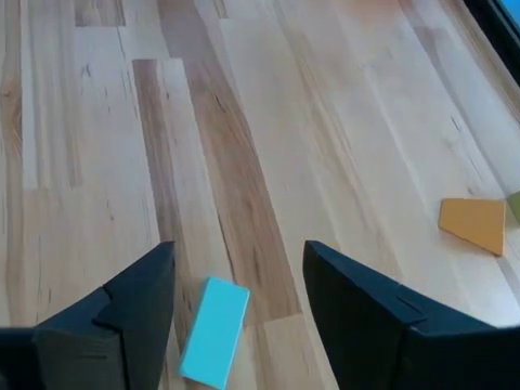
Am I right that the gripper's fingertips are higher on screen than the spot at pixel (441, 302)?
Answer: Yes.
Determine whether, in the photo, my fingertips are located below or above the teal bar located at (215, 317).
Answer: In the photo, the fingertips are above the teal bar located at (215, 317).
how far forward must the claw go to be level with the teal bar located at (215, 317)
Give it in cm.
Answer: Something like 8.0cm.
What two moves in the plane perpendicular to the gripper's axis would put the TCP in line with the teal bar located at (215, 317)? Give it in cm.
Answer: Move the gripper 0.8cm to the left and 9.0cm down.
